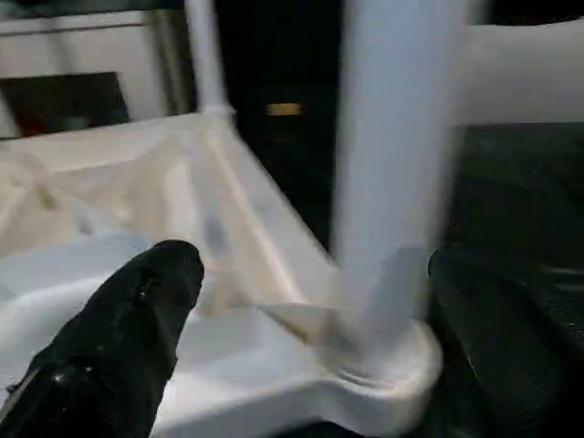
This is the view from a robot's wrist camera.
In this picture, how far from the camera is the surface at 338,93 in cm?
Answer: 63.3 cm
